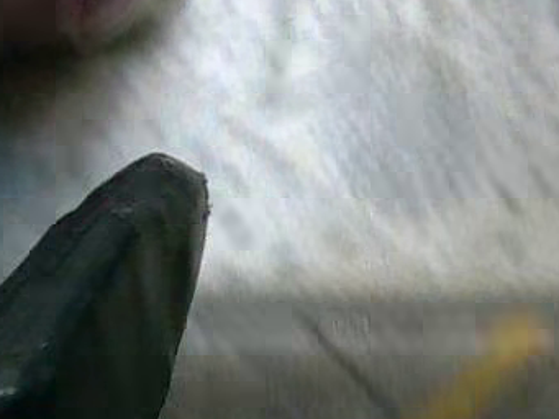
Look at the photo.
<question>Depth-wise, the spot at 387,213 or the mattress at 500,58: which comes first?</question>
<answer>Going with the spot at 387,213.</answer>
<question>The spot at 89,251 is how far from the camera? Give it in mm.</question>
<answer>Roughly 73 millimeters from the viewpoint.</answer>
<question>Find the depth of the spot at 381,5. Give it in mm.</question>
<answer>About 304 millimeters.</answer>
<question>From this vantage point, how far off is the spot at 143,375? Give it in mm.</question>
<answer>That's 82 millimeters.</answer>
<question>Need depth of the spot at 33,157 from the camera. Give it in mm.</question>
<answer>The spot at 33,157 sits about 231 millimeters away.</answer>
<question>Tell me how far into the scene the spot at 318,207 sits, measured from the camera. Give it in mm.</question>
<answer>Somewhere near 215 millimeters.</answer>
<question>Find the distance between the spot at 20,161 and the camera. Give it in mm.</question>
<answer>Somewhere near 230 millimeters.</answer>
